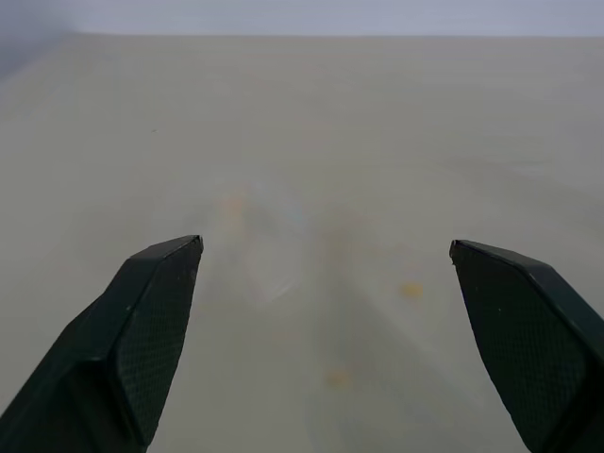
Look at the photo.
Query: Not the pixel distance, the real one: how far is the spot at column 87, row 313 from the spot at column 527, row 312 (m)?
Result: Around 0.078 m.
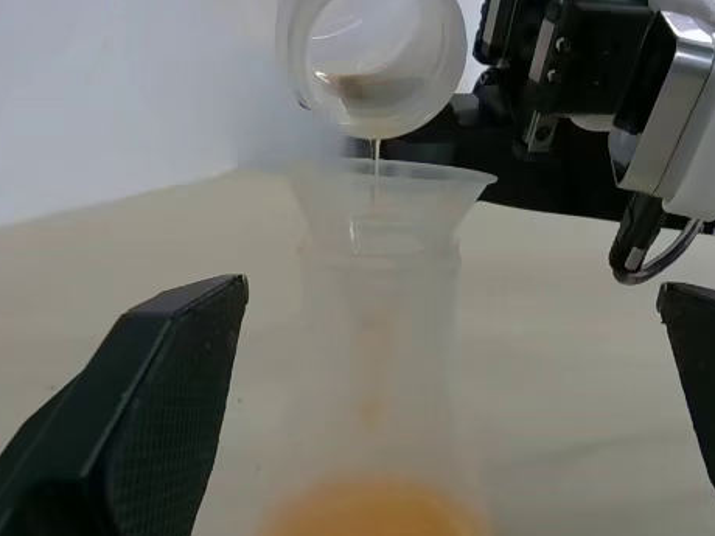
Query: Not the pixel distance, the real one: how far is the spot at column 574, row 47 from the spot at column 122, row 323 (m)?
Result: Around 0.144 m.
